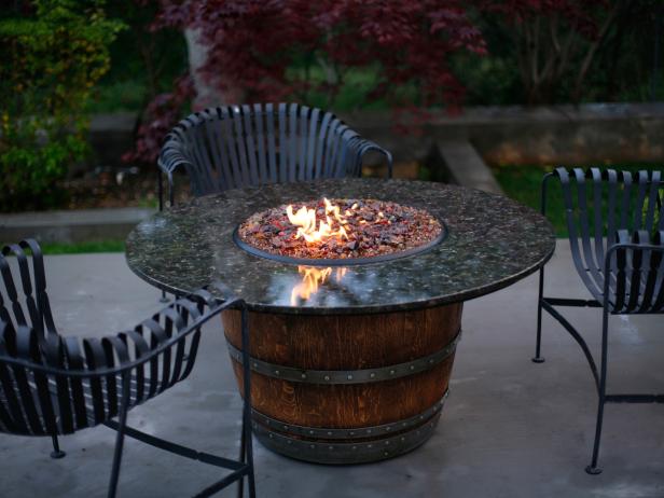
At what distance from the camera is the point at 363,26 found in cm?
608

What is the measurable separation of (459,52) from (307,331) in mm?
6385

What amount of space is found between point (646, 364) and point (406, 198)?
4.24ft

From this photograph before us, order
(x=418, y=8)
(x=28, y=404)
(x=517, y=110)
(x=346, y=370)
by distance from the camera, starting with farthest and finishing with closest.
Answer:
(x=517, y=110), (x=418, y=8), (x=346, y=370), (x=28, y=404)

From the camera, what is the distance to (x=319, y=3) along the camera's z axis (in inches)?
245

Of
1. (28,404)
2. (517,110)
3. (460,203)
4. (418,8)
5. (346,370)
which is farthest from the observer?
(517,110)

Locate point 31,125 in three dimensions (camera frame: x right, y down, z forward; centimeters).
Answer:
(-211, -87, 684)

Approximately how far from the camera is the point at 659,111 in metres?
8.02

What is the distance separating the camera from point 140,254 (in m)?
3.40

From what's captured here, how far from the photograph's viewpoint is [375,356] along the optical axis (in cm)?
326

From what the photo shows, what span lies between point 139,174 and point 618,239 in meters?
5.07

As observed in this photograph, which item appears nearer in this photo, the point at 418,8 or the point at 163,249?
the point at 163,249

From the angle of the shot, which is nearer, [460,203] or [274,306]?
[274,306]

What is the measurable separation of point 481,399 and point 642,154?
4654 mm

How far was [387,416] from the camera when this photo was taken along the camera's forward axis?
11.2ft

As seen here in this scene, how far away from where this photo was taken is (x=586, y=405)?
390cm

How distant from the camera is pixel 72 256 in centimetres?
594

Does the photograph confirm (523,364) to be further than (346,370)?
Yes

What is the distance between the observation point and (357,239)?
3.38m

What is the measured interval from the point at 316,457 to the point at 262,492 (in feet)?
0.79

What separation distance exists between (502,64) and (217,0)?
14.4 ft

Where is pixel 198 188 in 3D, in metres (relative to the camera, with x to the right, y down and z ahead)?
(-0.65, -0.30, 4.76)

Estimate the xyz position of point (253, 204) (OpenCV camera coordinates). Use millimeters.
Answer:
(-329, -188, 4090)
